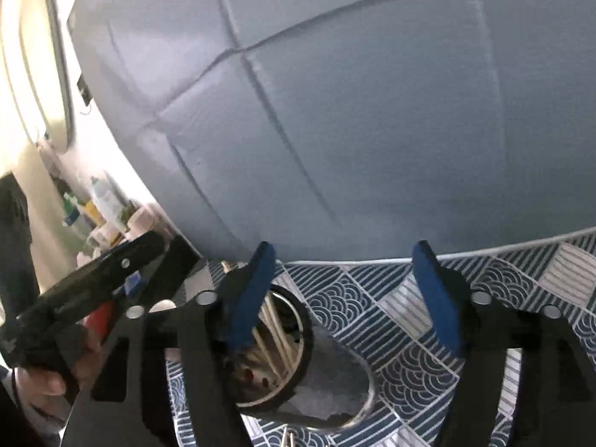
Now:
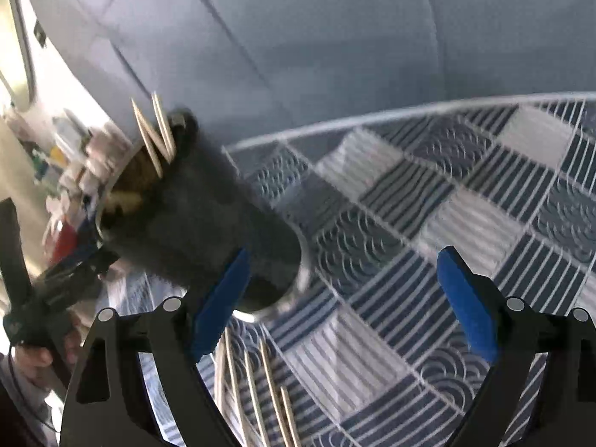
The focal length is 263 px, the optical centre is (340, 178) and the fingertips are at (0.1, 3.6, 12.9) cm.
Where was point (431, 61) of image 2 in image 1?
[493, 203]
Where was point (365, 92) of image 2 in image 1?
[426, 232]
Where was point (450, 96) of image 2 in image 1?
[504, 241]
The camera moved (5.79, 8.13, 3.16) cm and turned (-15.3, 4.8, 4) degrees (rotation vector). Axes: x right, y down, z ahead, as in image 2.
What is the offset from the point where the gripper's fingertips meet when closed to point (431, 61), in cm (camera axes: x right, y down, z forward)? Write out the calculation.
Same point in image 1: (493, 203)
Lens distortion: too large to triangulate
Depth by eye: about 24.4 cm
Right of the camera: about 9.6 cm
Down from the camera: about -12.2 cm
Offset = (right, down, depth) - fingertips = (9.6, -12.2, 24.4) - (0.1, 3.6, 12.9) = (9.5, -15.8, 11.5) cm
Is that point where the fingertips would close? no
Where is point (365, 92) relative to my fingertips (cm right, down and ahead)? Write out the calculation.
Same point in image 1: (426, 232)
Lens distortion: too large to triangulate
Depth by eye: about 29.0 cm
Right of the camera: about 2.9 cm
Down from the camera: about -9.8 cm
Offset = (right, down, depth) - fingertips = (2.9, -9.8, 29.0) - (0.1, 3.6, 12.9) = (2.8, -13.4, 16.1) cm
Is that point where the fingertips would close? no
